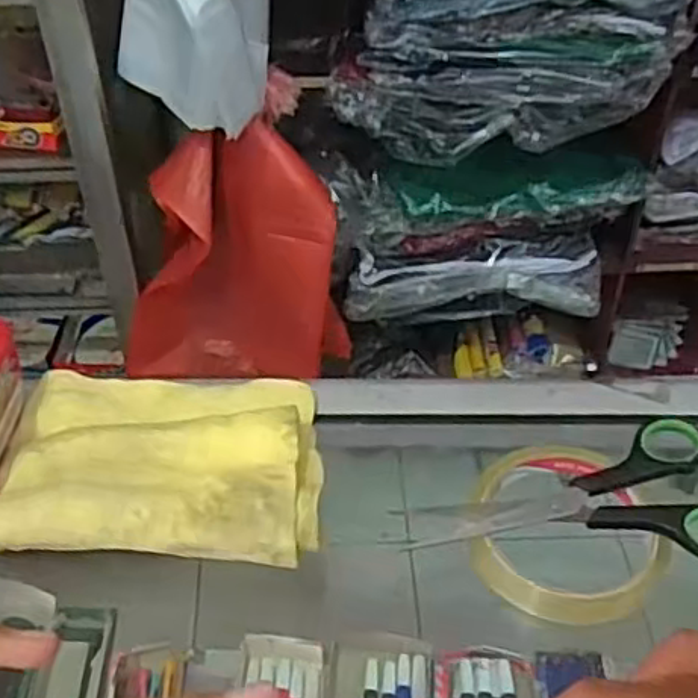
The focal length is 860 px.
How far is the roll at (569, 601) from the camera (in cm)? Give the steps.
Edges: (469, 546), (672, 547)
Real size ≈ 9.7 cm
Size in the image = sqrt((672 - 469)^2 + (547 - 546)^2) = 203 px
Distance from the camera = focal length * real size / size in the image = 860 * 9.7 / 203 = 41.1 cm
